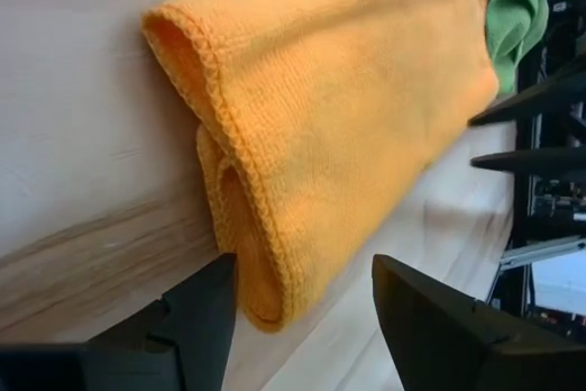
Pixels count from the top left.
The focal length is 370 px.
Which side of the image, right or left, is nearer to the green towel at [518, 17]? right
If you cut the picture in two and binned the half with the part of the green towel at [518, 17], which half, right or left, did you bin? right
